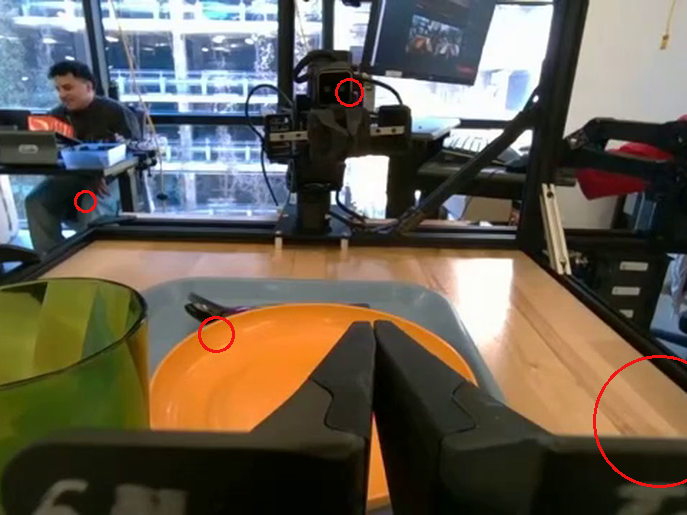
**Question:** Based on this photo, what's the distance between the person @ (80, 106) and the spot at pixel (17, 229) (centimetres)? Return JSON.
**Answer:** {"estimate_cm": 114.2}

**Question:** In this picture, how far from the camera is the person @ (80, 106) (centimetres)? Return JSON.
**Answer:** {"estimate_cm": 243.0}

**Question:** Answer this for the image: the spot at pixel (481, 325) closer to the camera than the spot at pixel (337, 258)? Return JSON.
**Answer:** {"estimate": true}

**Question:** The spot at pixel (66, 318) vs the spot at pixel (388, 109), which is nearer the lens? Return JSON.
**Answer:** {"estimate": "spot at pixel (66, 318)"}

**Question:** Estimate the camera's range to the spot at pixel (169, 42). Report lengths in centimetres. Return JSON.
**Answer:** {"estimate_cm": 317.8}

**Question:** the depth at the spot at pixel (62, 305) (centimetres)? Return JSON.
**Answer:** {"estimate_cm": 20.9}

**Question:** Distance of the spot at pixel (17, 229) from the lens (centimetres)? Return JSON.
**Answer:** {"estimate_cm": 299.8}

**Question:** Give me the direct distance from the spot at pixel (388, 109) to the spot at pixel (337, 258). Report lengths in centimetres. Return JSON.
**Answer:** {"estimate_cm": 23.9}

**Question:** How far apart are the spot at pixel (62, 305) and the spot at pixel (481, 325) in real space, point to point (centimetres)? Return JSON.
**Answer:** {"estimate_cm": 44.5}

